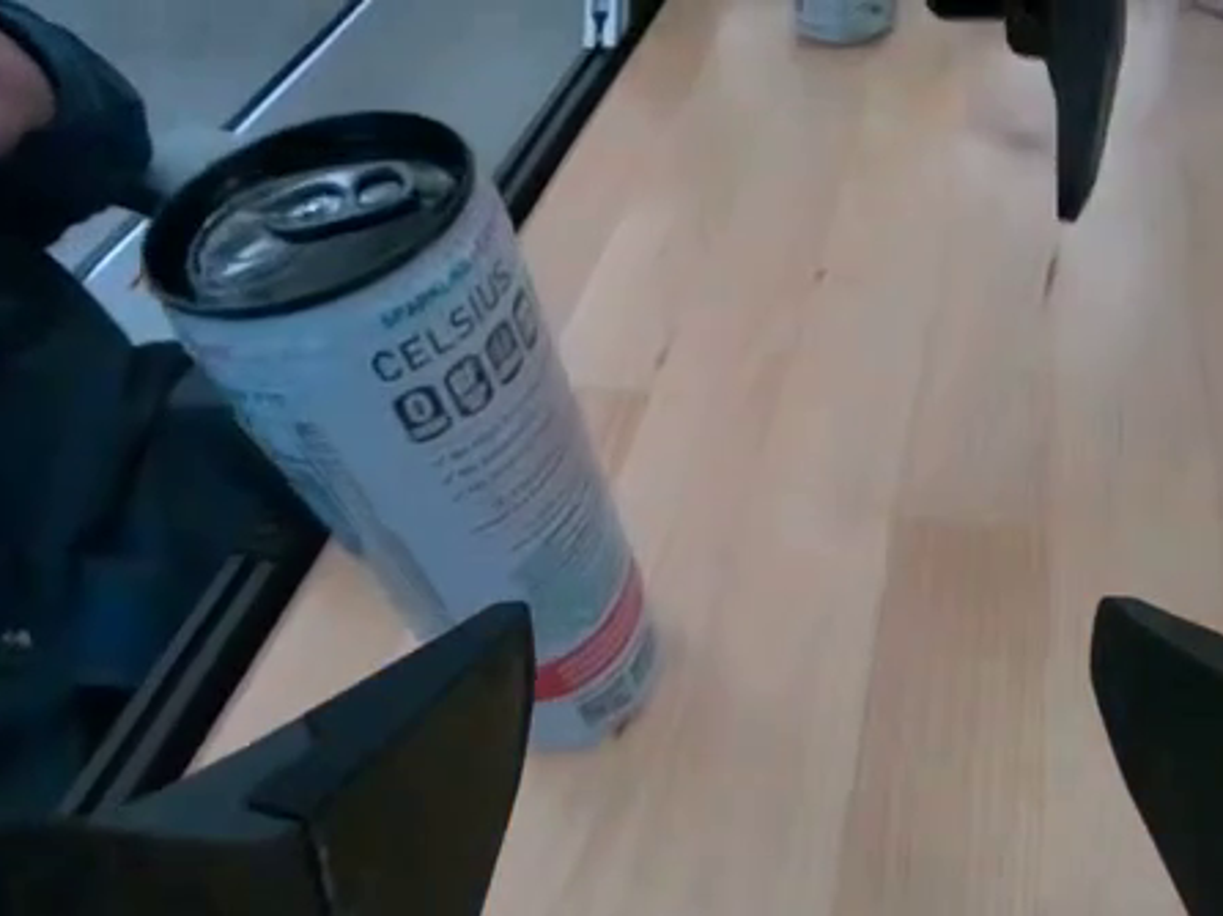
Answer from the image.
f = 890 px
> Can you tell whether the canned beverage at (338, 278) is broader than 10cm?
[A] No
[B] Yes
A
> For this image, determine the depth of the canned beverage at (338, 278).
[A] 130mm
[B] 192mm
A
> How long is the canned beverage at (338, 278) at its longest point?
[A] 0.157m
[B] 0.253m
A
